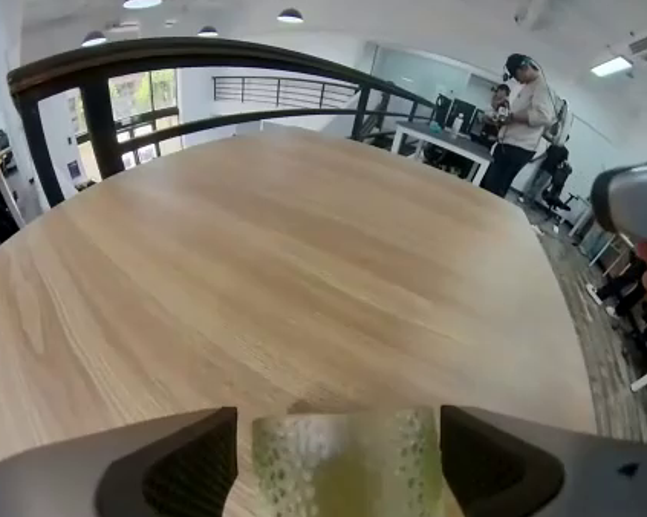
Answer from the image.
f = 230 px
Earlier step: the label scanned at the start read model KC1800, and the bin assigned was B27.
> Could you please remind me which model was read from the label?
Model KC1800
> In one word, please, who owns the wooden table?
Unknown
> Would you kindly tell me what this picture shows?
A gripper holds a pale green, dimpled, see-through object over a light wooden tabletop, with a black railing, a desk and a person in a cap in the bright room behind.
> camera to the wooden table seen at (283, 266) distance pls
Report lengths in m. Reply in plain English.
From the viewpoint of this photo, the wooden table seen at (283, 266) is 0.214 metres away.
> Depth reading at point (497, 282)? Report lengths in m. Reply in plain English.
Point (497, 282) lies at roughly 0.247 metres from the camera.
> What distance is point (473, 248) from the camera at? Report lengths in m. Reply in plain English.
The distance from the camera to point (473, 248) is 0.300 metres.
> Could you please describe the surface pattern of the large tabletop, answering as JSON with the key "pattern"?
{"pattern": "wood grain"}
